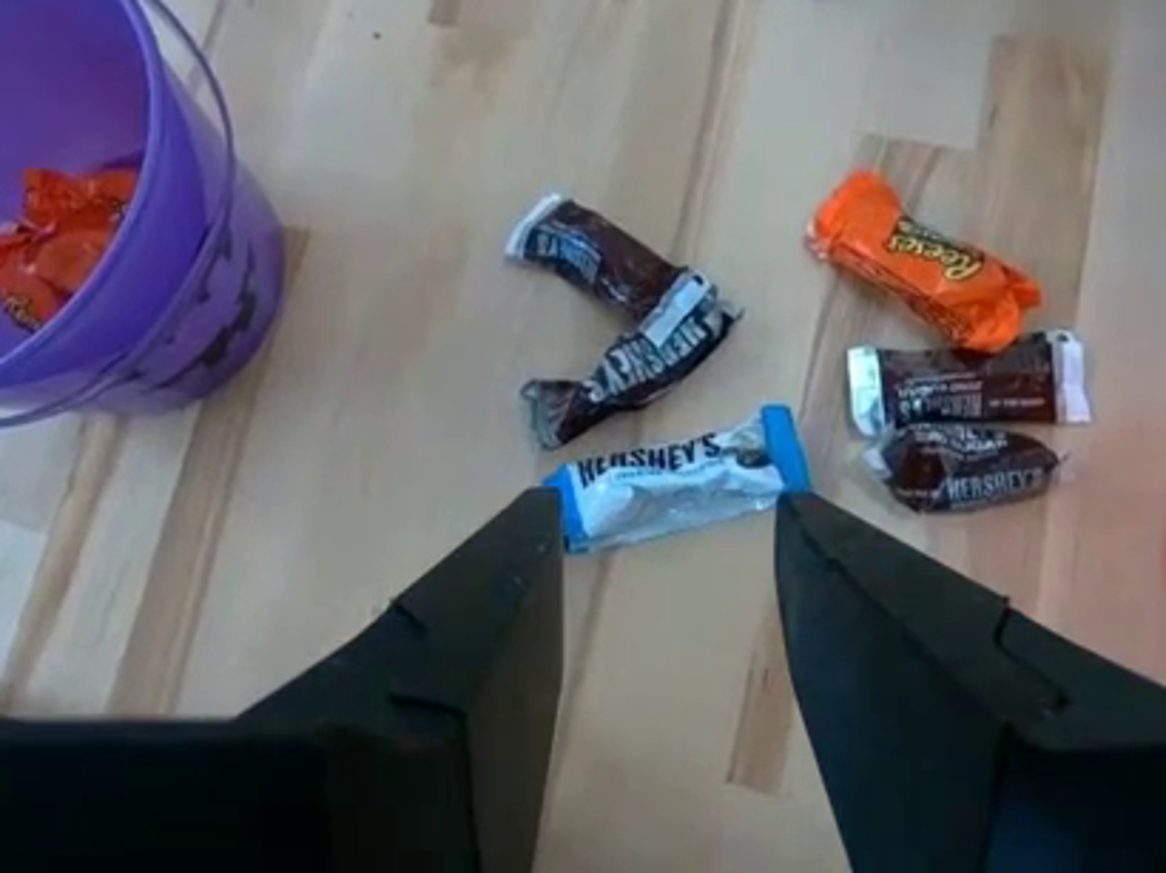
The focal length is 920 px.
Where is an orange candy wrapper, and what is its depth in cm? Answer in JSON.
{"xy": [951, 280], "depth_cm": 30.6}
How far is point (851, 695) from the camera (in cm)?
8.3
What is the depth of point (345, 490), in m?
0.34
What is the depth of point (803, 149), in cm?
34.4
